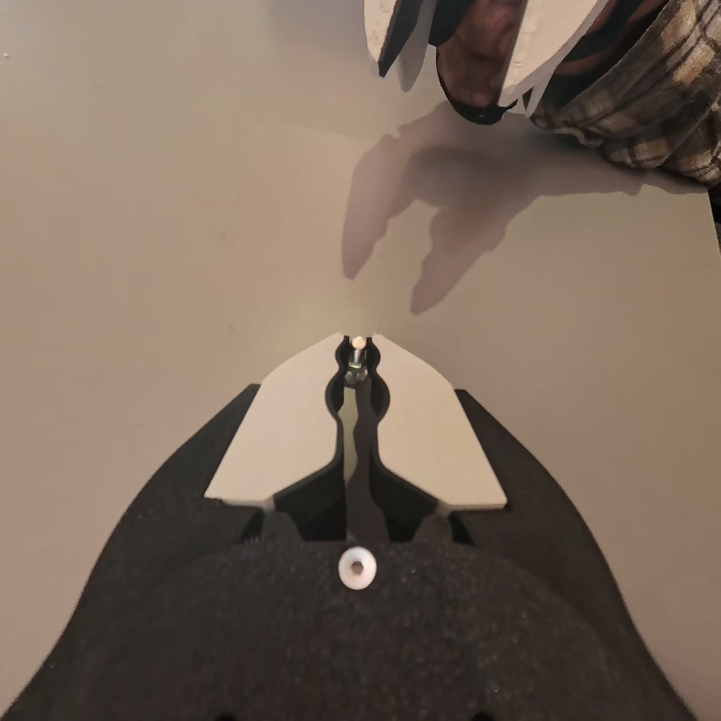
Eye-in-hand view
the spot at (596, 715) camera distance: 37mm
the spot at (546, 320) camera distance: 189mm
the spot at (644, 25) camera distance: 174mm
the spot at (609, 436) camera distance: 173mm
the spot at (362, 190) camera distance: 198mm
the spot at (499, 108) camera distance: 188mm
